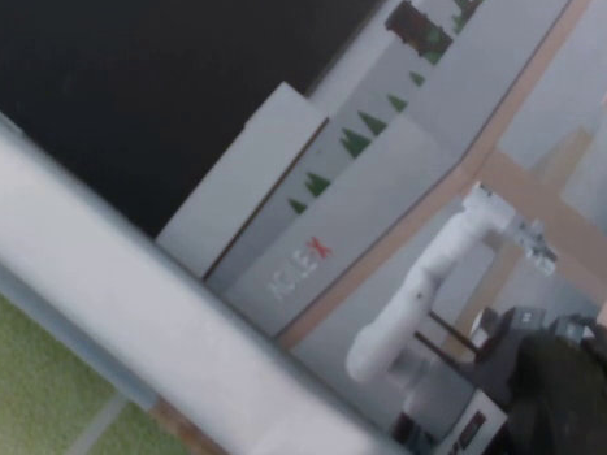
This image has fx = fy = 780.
pixel x=243, y=53 depth (centimeters) = 14.3
depth reading for pixel x=463, y=90 (centimeters) = 14.8
Euclidean distance pixel x=465, y=294 to pixel x=429, y=395 (centimeters) = 1.9
camera-to-pixel x=268, y=323 distance (centimeters) = 13.6
distance camera to pixel x=465, y=294 (centimeters) = 14.1
camera-to-pixel x=52, y=47 distance (centimeters) = 13.8
camera range to pixel x=277, y=146 (centimeters) = 14.1
